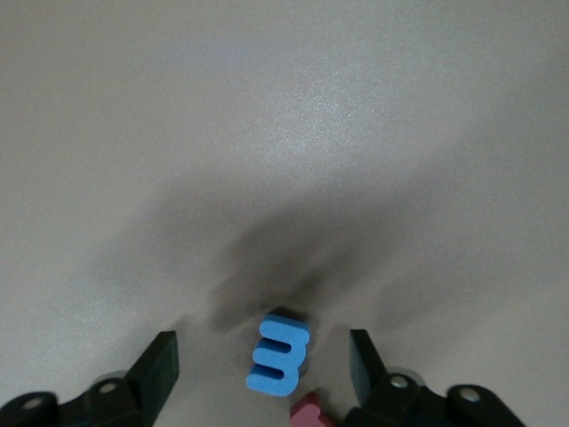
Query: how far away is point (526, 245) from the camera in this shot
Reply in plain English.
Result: Measured from the camera, point (526, 245) is 16.0 centimetres away.
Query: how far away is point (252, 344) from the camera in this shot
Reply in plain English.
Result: Measured from the camera, point (252, 344) is 17.0 centimetres away.
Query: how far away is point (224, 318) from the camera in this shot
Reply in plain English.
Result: Measured from the camera, point (224, 318) is 16.9 centimetres away.
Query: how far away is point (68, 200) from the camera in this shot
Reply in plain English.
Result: Measured from the camera, point (68, 200) is 16.4 centimetres away.
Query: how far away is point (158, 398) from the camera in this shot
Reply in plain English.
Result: Measured from the camera, point (158, 398) is 12.9 centimetres away.
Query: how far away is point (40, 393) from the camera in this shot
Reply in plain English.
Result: Measured from the camera, point (40, 393) is 10.5 centimetres away.
